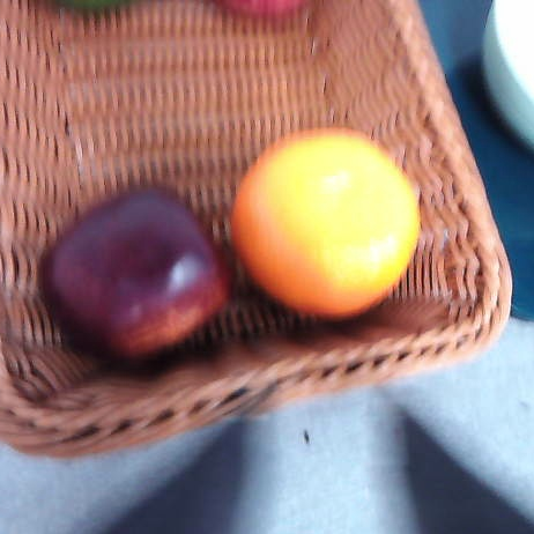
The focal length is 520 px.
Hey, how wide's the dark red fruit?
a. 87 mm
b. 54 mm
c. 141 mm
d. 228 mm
b.
